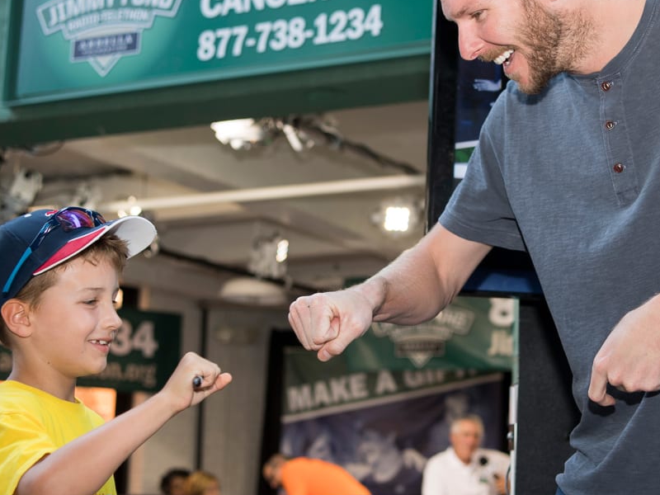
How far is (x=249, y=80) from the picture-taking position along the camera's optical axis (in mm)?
4702

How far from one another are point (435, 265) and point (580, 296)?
1.34 ft

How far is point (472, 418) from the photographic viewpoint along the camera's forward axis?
960 cm

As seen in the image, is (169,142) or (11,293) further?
(169,142)

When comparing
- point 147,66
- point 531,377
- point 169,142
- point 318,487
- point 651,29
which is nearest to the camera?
point 651,29

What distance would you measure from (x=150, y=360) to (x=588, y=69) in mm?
10707

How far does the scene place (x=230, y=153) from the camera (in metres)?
9.11

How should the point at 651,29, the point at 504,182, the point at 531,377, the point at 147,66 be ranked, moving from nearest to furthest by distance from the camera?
the point at 651,29 < the point at 504,182 < the point at 531,377 < the point at 147,66

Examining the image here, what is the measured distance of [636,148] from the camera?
1.56 m

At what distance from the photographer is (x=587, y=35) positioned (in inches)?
63.7

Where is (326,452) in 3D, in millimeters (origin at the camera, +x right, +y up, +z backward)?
(-42, -2523, -14512)

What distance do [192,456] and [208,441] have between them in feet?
1.01

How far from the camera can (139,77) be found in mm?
4973

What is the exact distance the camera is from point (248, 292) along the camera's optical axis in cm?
1158

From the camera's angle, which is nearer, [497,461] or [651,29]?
[651,29]

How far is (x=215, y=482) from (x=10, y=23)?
4817 mm

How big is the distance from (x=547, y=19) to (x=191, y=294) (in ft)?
42.6

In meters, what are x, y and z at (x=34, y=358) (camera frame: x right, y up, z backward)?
(-0.49, -0.18, -1.98)

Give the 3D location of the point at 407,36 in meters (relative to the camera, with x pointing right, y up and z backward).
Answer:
(0.29, 0.78, -4.30)

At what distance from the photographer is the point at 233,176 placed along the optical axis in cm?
929

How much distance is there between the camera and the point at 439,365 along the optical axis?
34.5 ft

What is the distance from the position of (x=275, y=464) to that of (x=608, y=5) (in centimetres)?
983

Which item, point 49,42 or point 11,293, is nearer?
point 11,293
